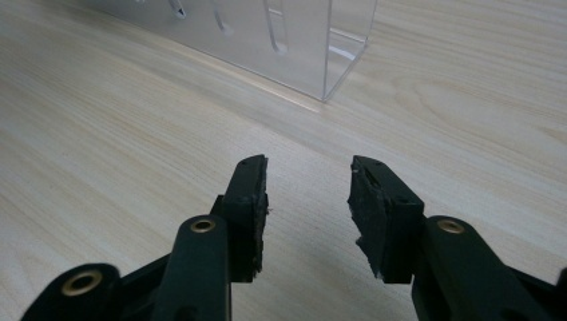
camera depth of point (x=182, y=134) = 18 centimeters.
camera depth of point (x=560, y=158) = 15 centimeters.
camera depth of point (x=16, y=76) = 21 centimeters.
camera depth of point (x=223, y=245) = 6 centimeters.
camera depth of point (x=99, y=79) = 21 centimeters.
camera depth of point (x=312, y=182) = 16 centimeters.
